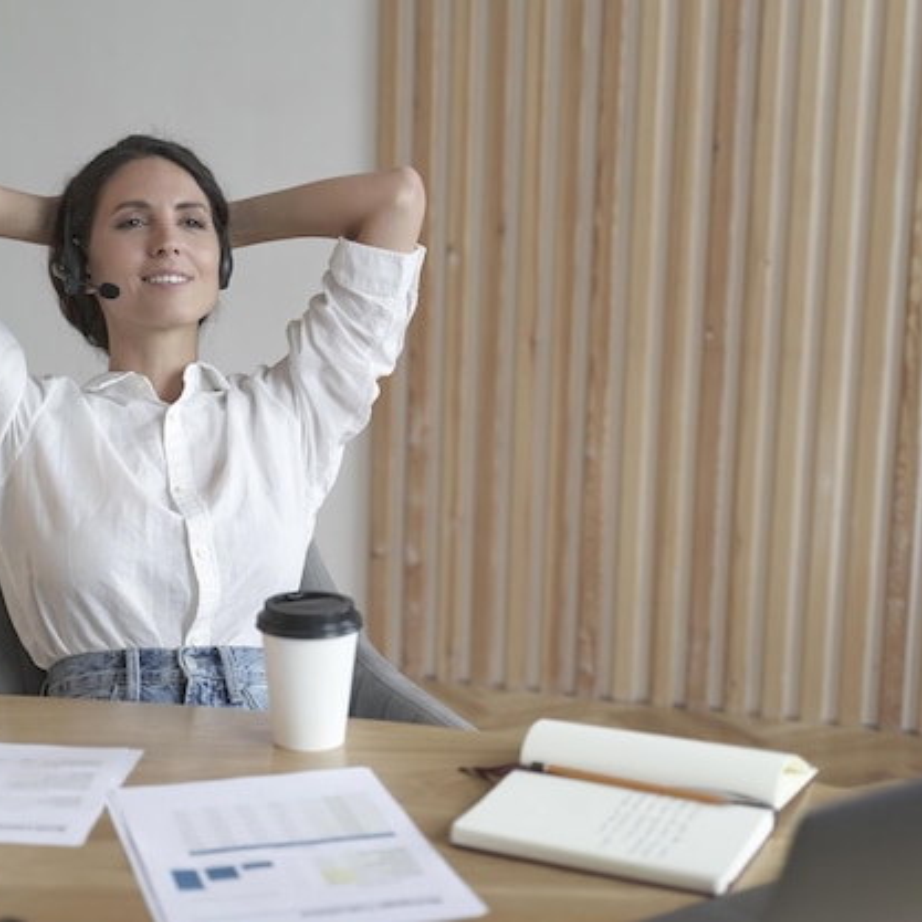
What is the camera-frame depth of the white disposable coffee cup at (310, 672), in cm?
139.6
